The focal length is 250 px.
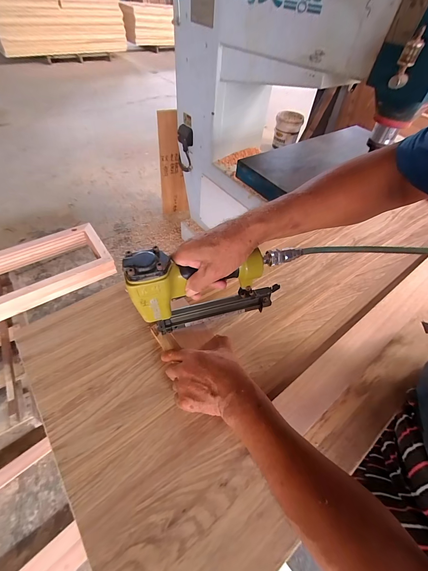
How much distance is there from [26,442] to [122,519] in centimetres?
109.0

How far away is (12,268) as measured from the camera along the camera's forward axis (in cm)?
141.5

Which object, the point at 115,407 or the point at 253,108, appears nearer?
the point at 115,407

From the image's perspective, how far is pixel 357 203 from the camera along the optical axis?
354mm

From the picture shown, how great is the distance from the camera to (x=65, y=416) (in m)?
0.38

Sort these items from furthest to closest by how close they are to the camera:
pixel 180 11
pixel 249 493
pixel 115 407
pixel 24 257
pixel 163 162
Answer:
pixel 163 162 > pixel 24 257 > pixel 180 11 > pixel 115 407 > pixel 249 493

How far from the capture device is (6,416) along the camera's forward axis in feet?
3.34

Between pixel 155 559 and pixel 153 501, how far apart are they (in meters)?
0.05

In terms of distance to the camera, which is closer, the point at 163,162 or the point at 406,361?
the point at 406,361

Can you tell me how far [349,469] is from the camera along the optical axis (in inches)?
14.30

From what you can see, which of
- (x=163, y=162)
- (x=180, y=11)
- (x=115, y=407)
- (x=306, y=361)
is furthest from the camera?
(x=163, y=162)

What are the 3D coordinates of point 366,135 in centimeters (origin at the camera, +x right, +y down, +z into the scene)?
(69.2, -68.1, 114.9)

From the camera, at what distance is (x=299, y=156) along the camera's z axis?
997 mm

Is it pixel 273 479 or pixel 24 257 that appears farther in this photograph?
pixel 24 257

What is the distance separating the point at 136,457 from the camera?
354 mm

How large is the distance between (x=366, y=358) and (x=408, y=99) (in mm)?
774

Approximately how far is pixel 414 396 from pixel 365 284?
260mm

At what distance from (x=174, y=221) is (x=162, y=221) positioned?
0.328 feet

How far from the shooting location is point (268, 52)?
94.3cm

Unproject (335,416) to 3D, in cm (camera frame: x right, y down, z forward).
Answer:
(19.5, 21.0, 40.6)

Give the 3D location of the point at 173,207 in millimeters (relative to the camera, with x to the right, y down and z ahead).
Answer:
(-329, -630, 2054)

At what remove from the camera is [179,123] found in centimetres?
150.1

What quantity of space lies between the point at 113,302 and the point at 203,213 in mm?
1248
